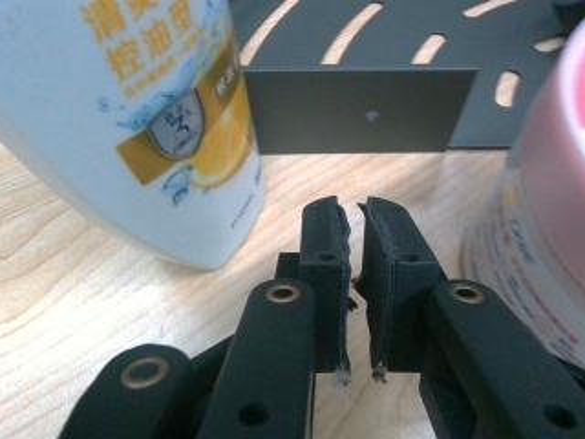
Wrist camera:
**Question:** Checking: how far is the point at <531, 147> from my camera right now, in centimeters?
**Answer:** Seen from the camera, the point at <531, 147> lies at a depth of 8.6 cm.

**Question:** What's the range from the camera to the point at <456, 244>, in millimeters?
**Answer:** The distance between the lens and the point at <456, 244> is 134 mm.

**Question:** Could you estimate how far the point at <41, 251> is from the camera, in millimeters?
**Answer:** Along the camera's viewing axis, the point at <41, 251> is 147 mm out.

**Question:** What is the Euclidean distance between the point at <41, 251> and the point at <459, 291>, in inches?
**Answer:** The actual distance between the point at <41, 251> and the point at <459, 291> is close to 5.6 in.

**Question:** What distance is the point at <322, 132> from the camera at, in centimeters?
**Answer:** The distance from the camera to the point at <322, 132> is 14.5 cm.

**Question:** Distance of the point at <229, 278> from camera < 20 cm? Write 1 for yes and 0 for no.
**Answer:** 1

